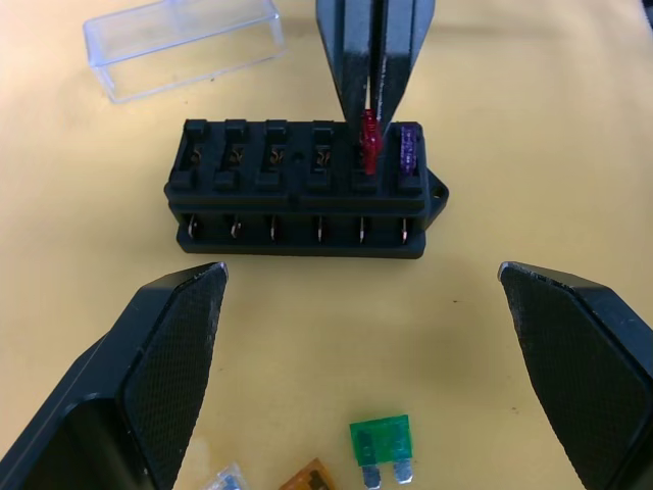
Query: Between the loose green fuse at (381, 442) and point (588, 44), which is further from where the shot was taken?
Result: point (588, 44)
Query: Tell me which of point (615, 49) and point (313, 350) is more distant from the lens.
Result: point (615, 49)
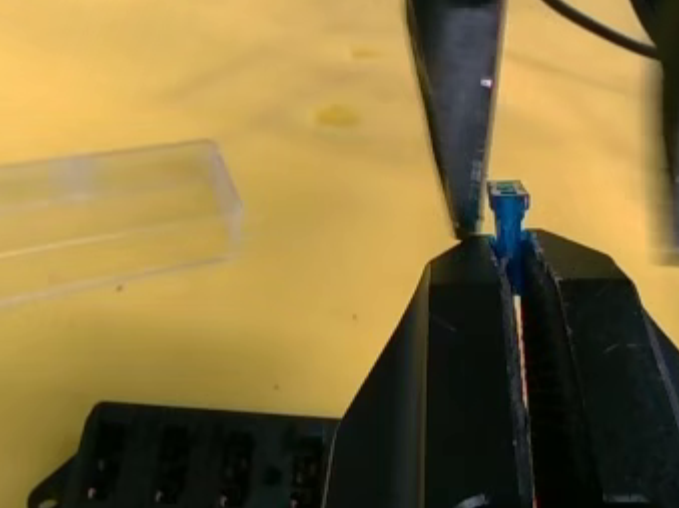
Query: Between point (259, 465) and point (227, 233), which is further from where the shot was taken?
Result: point (227, 233)
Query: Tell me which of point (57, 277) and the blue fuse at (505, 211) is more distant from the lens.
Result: point (57, 277)
